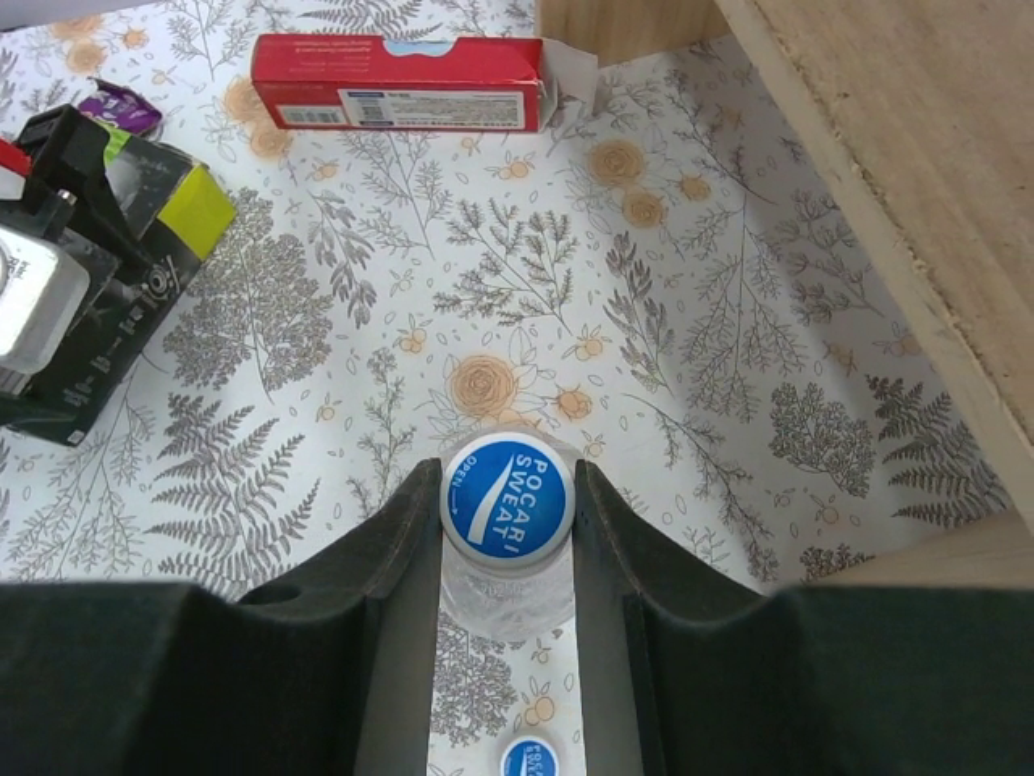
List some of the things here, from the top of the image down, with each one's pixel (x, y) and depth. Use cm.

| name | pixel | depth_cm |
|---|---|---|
| red cardboard box | [307, 81] | 40.2 |
| purple candy wrapper | [121, 107] | 44.6 |
| wooden shelf | [916, 117] | 17.6 |

